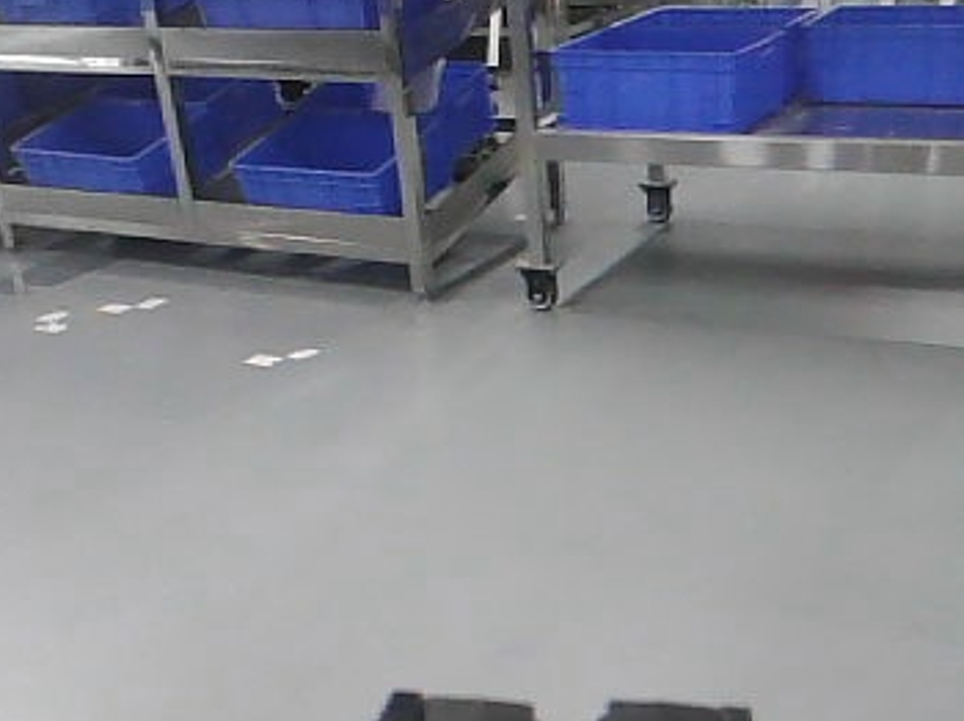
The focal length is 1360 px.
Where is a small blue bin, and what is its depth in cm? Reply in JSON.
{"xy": [868, 53], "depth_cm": 279.3}
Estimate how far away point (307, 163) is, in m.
3.23
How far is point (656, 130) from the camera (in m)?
2.71
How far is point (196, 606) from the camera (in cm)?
188.7
